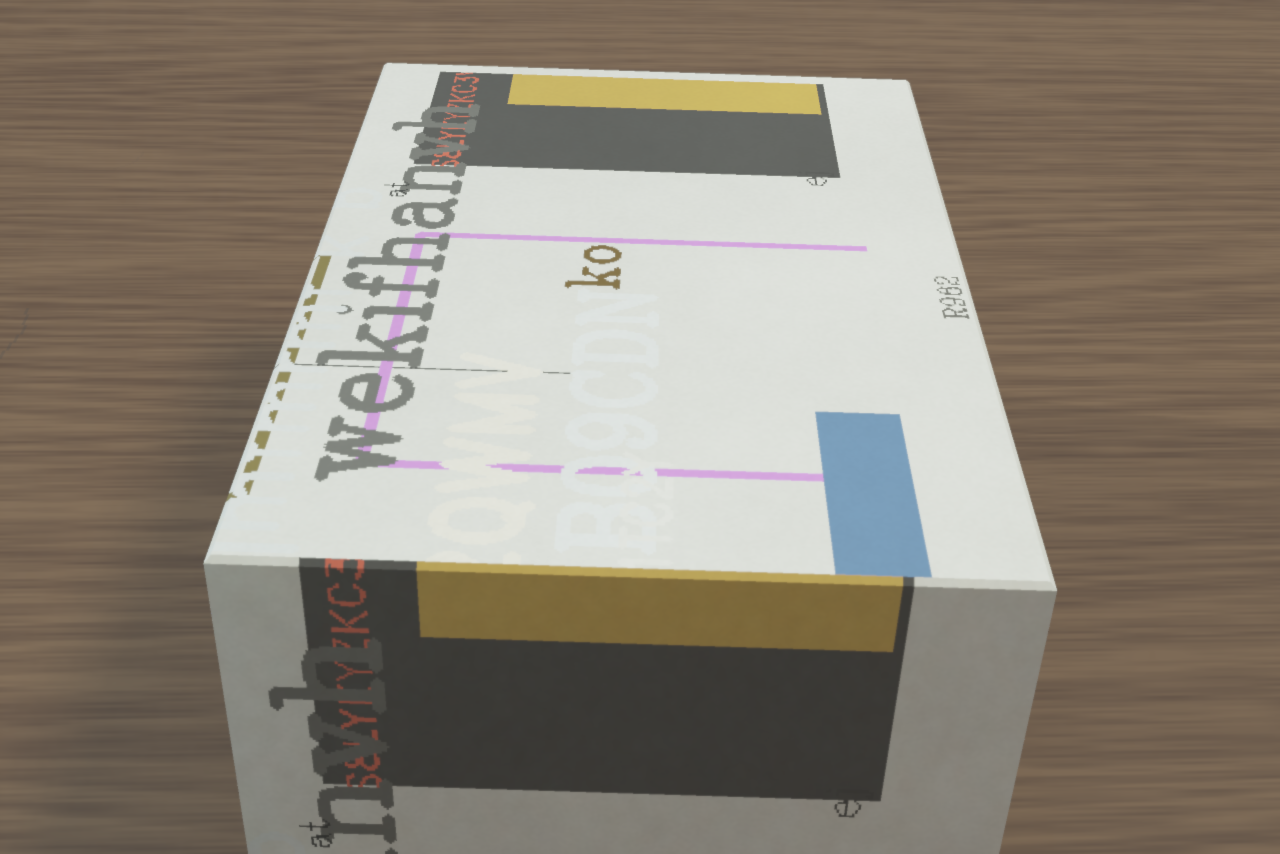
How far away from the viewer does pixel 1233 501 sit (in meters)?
0.334

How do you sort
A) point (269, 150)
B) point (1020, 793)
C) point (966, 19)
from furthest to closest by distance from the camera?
point (966, 19) → point (269, 150) → point (1020, 793)

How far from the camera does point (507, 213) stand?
0.906 ft

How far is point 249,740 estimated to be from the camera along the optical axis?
0.218m

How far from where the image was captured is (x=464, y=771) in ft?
0.725

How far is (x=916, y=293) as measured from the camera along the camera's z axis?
25.8 cm

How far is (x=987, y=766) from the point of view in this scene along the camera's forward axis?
0.219 m

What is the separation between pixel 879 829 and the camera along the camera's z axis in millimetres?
226

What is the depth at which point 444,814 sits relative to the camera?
0.740ft

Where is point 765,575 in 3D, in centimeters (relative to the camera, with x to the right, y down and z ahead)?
(1.5, 1.8, 20.2)

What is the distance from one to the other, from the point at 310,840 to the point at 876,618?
8.5 centimetres

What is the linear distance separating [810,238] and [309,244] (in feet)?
0.578

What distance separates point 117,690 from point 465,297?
9.3 cm

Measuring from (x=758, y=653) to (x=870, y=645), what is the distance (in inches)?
0.55

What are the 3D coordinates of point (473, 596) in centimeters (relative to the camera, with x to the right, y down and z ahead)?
(-2.0, 2.1, 20.4)

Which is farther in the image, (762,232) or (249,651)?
(762,232)

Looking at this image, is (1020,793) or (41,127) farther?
(41,127)
